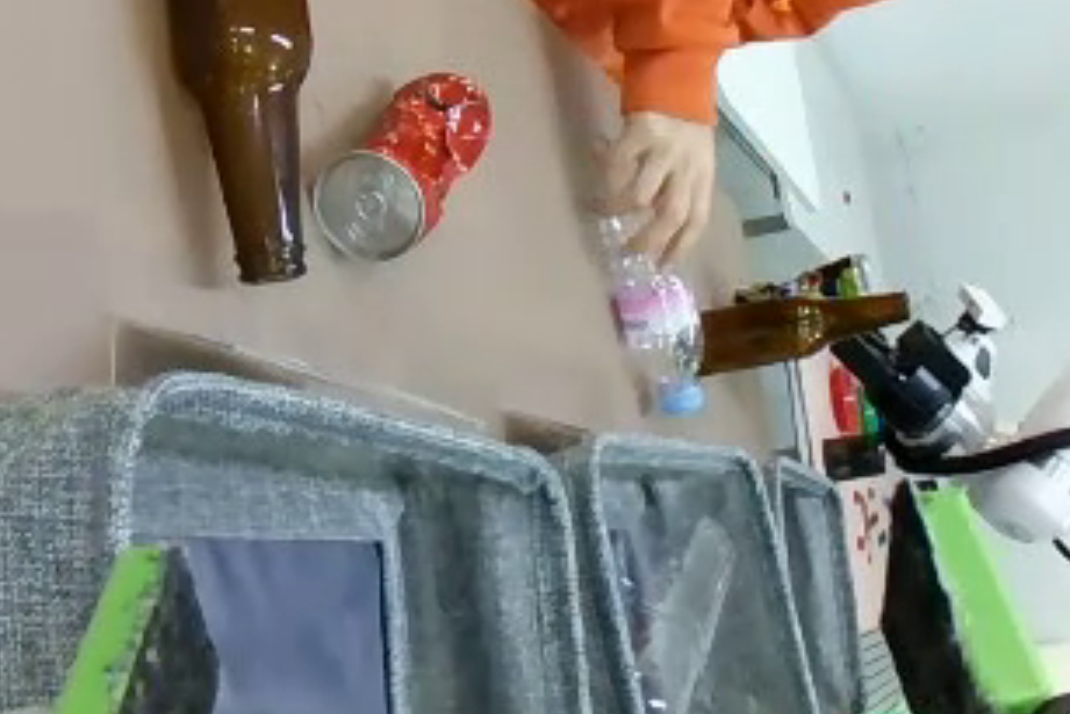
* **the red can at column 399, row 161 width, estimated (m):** 0.048
